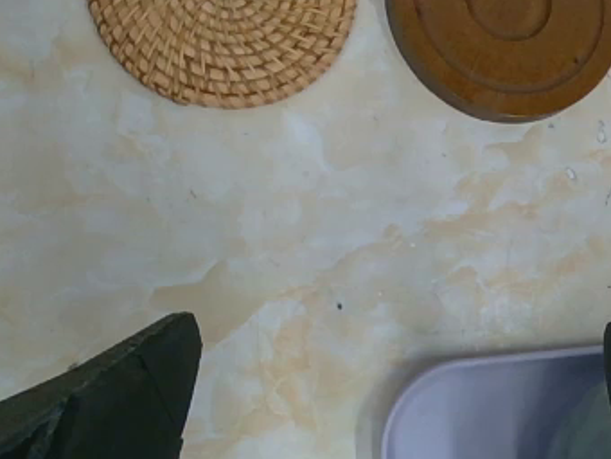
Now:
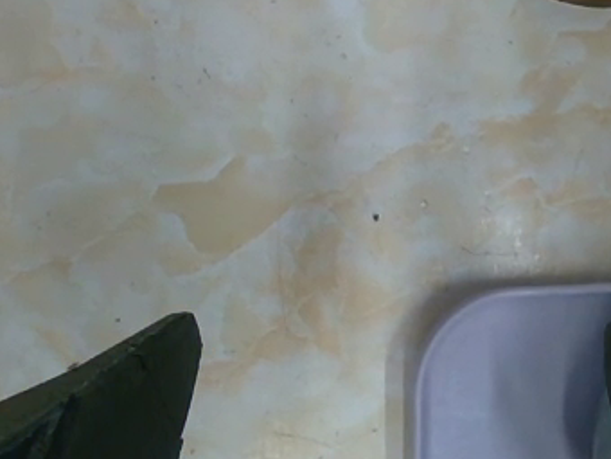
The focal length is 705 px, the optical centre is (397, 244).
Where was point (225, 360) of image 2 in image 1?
[214, 438]
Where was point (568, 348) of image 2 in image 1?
[515, 412]
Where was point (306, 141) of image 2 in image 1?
[277, 245]
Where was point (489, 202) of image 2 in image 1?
[436, 288]
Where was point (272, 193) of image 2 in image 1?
[250, 290]
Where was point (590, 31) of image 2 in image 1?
[510, 143]
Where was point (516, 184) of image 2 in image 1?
[458, 272]
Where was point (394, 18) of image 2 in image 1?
[346, 142]
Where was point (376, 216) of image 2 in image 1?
[340, 306]
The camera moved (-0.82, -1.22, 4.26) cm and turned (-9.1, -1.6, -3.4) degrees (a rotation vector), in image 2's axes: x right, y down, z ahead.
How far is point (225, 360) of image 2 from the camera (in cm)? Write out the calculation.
Same point in image 1: (214, 438)
Lens distortion: small
Without the rotation = (214, 438) rotated by (9.1, 1.6, 3.4) degrees = (232, 311)
Disparity in y = 311 − 360 = -49 px
Pixels from centre = 311 − 244 = 67 px
Depth = (focal length × move down − pixels from centre × move ahead) / disparity = (705 × (-1.22) − 67 × 4.26) / (-49) = (-860.1 − 285.42) / (-49) = -1145.52 / (-49) = 23.4 cm
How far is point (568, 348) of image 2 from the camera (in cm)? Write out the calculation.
Same point in image 1: (515, 412)
Lens distortion: small
Without the rotation = (515, 412) rotated by (9.1, 1.6, 3.4) degrees = (525, 305)
Disparity in x = 525 − 568 = -43 px
Pixels from centre = 525 − 397 = 128 px
Depth = (focal length × move right − pixels from centre × move ahead) / disparity = (705 × (-0.82) − 128 × 4.26) / (-43) = (-578.1 − 545.28) / (-43) = -1123.38 / (-43) = 26.1 cm
